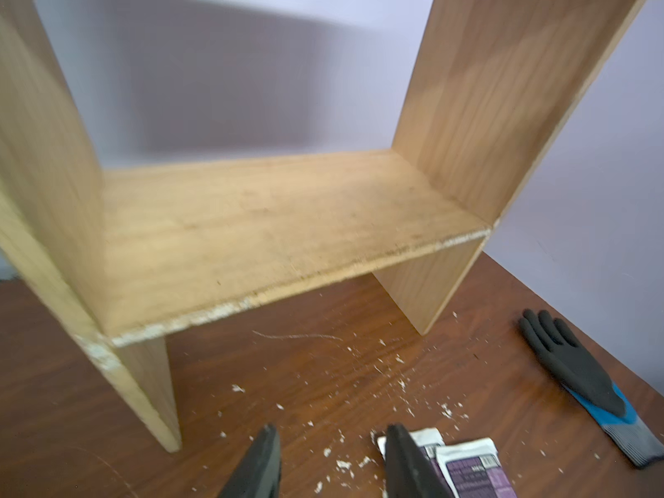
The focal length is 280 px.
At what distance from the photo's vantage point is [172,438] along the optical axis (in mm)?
268

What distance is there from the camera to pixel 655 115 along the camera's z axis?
1.435 feet

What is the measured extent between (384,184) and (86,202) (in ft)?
0.97

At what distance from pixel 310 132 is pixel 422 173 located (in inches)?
9.98

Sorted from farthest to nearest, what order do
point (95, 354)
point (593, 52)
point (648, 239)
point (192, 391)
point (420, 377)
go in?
point (648, 239) > point (420, 377) > point (192, 391) > point (593, 52) > point (95, 354)

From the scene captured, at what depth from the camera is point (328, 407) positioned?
0.36 meters

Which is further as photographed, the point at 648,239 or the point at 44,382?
the point at 648,239

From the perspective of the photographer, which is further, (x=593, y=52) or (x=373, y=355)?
(x=373, y=355)

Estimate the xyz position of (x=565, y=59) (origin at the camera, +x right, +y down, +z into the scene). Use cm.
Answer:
(19.5, -14.7, 24.7)

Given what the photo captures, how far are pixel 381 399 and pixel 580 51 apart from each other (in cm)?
39.5

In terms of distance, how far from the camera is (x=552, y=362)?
1.455 ft

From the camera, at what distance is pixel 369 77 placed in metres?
0.55

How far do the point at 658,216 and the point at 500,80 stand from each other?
1.297 ft

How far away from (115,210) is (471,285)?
596 millimetres

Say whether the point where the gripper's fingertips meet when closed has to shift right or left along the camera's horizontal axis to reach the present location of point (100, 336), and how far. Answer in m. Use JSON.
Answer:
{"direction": "left", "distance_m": 0.134}

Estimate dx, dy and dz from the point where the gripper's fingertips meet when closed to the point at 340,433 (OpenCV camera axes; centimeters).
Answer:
(1.1, 16.0, 24.7)

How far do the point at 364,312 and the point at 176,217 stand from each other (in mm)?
327

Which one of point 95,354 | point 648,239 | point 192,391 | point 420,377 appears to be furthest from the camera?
point 648,239

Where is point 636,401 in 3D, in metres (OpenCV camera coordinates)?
(0.502, 0.234, 0.445)

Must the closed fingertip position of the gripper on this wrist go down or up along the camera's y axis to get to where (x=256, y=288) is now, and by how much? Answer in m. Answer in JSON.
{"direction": "up", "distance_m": 0.029}

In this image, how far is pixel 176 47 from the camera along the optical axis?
38.7 centimetres

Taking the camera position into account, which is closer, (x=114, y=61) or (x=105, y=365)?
(x=105, y=365)

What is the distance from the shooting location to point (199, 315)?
18.9cm

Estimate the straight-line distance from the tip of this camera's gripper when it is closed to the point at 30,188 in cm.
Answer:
16.0

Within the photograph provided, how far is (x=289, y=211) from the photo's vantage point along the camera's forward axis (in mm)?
288

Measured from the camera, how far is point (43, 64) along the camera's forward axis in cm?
19.5

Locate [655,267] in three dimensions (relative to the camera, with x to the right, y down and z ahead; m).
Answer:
(0.531, 0.028, 0.460)
